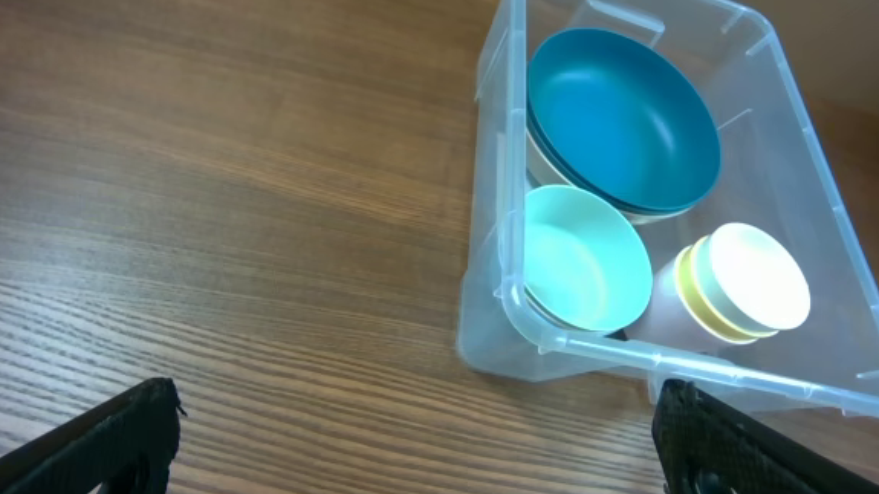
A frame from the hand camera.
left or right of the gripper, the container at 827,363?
right

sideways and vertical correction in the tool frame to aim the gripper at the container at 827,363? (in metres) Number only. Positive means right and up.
0.287, -0.166

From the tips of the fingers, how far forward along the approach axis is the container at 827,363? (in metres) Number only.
0.199

